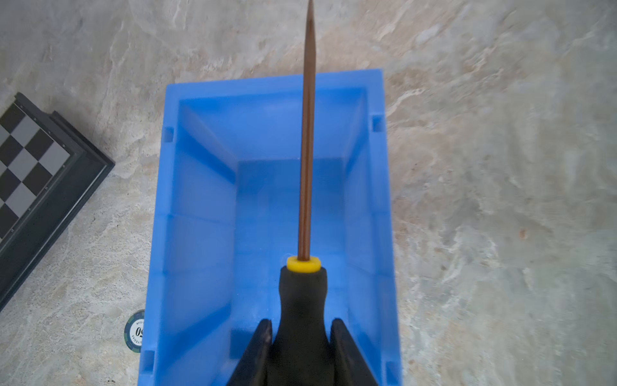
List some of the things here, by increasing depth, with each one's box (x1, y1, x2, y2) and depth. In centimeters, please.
blue plastic bin: [139, 70, 401, 386], 22.7 cm
poker chip: [124, 310, 144, 353], 24.5 cm

